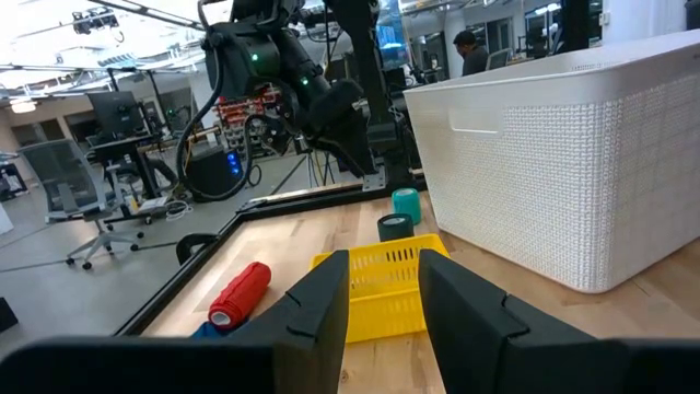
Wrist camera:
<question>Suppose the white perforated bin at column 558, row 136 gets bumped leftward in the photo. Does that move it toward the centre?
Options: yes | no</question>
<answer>yes</answer>
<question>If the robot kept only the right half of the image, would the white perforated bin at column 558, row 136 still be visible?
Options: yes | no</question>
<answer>yes</answer>
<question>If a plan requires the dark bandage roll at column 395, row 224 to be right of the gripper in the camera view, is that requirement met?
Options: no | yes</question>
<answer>yes</answer>
